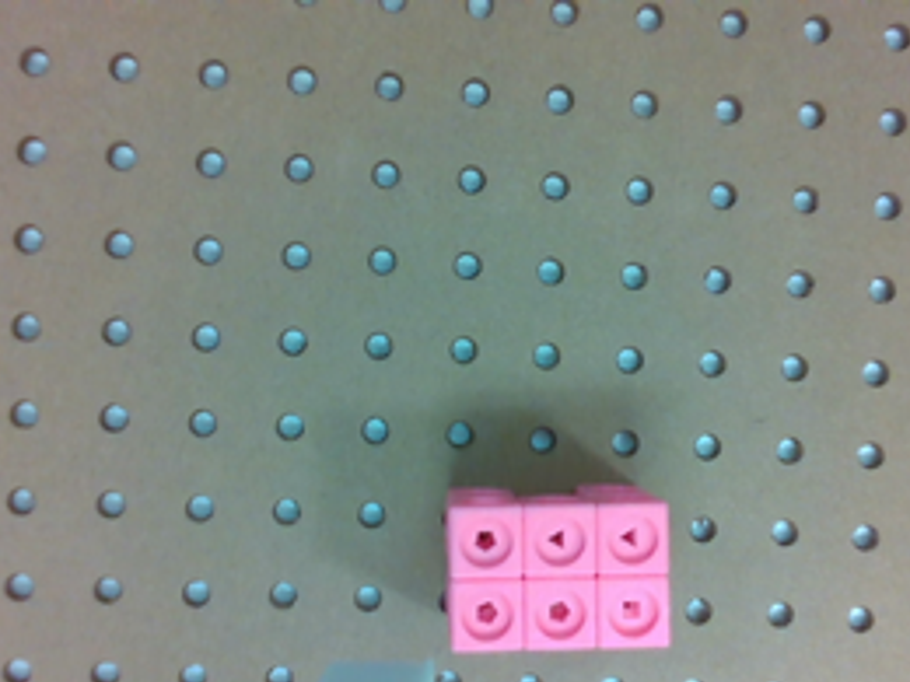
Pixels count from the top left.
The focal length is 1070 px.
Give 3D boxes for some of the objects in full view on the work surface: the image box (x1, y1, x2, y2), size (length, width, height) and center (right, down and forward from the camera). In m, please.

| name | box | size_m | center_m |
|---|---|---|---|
| pink plastic block | [444, 490, 522, 581] | [0.022, 0.020, 0.041] | [0.007, 0.053, 0.301] |

